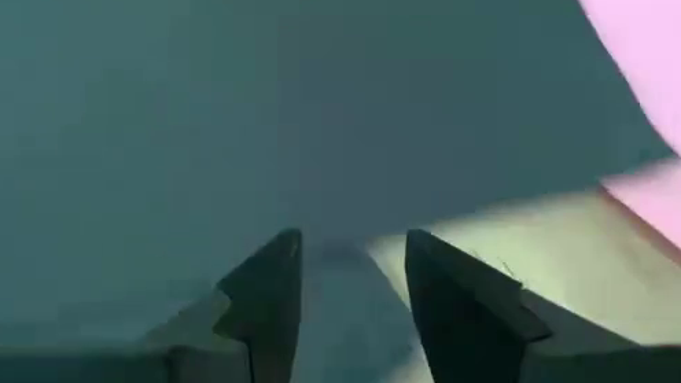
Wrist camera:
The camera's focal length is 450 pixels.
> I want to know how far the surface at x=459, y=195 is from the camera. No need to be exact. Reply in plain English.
The surface at x=459, y=195 has a depth from the camera of 0.17 meters.
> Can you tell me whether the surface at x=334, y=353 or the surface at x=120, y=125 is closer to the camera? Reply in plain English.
In the comparison between the surface at x=334, y=353 and the surface at x=120, y=125, the closer to the camera is the surface at x=334, y=353.
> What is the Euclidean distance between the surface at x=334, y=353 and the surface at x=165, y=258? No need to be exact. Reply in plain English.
The surface at x=334, y=353 and the surface at x=165, y=258 sit about 0.08 meters from each other.
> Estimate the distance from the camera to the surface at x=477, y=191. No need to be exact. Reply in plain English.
Relative to the camera, the surface at x=477, y=191 sits at a depth of 0.17 meters.
